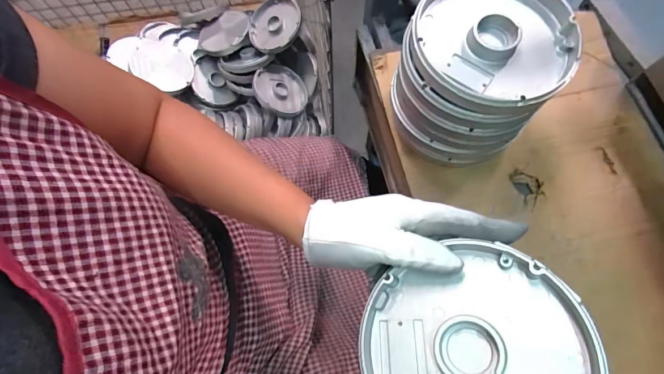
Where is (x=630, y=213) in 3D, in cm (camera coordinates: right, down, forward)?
(32.9, 3.0, 39.8)

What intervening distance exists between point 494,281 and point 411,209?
74mm

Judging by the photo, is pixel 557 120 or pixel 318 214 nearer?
pixel 318 214

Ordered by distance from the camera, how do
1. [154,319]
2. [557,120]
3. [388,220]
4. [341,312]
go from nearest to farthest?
[154,319] < [388,220] < [557,120] < [341,312]

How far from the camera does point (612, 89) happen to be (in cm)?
44.6

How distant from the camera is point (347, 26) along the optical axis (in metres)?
1.45

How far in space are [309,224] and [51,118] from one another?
0.572 feet

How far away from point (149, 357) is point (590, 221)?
1.422 feet

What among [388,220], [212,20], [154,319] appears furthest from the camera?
[212,20]

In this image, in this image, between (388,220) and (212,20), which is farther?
(212,20)

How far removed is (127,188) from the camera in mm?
239

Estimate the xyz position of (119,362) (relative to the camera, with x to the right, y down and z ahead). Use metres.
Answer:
(-0.108, 0.089, 0.184)

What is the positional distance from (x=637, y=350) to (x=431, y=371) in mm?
257

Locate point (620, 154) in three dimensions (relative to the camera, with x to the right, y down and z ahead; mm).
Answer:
(336, -37, 421)

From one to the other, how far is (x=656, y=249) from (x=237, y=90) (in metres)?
0.85

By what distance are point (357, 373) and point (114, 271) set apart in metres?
0.34

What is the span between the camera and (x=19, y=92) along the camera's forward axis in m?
0.20

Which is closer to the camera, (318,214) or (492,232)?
(492,232)

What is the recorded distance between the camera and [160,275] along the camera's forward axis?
0.24 m

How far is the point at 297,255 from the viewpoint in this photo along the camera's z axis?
530 mm

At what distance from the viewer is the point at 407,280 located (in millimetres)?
268

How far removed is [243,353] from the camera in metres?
0.40

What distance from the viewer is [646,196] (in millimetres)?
406
